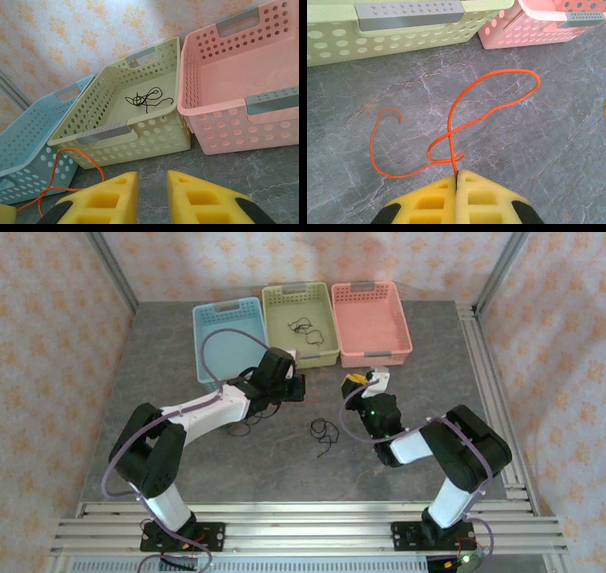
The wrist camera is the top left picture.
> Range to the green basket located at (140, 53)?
0.459 metres
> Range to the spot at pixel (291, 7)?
0.334 metres
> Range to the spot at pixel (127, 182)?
0.078 metres
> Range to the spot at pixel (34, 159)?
0.248 metres
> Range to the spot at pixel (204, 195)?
0.072 metres
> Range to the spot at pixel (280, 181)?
0.177 metres
